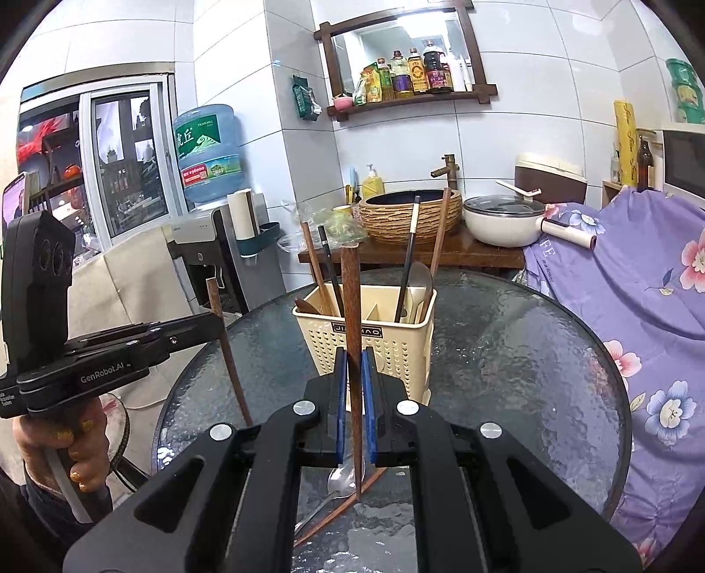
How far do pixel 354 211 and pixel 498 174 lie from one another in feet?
2.181

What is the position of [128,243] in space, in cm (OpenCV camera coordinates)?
(-88.2, -16.1, 78.9)

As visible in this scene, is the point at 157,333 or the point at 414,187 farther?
the point at 414,187

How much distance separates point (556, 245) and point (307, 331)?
2.407 feet

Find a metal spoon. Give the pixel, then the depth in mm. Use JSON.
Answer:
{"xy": [342, 481], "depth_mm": 240}

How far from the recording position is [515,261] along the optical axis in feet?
2.259

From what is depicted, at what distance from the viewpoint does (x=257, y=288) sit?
104.9 cm

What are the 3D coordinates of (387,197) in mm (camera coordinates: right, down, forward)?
(146, -364, 1094)

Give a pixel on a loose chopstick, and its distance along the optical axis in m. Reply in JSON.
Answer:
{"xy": [339, 511], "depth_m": 0.203}

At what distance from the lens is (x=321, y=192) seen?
113.9 centimetres

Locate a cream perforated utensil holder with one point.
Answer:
(366, 340)

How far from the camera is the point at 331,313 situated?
33.5cm

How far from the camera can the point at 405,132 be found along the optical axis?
41.92 inches

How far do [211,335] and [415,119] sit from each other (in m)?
1.206

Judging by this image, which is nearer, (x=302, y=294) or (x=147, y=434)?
(x=302, y=294)

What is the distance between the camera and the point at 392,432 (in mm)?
71

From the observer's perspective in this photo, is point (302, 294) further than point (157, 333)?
Yes

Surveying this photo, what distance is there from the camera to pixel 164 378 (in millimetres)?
950

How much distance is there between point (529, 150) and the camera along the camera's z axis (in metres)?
0.863

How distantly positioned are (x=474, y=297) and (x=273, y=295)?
859mm
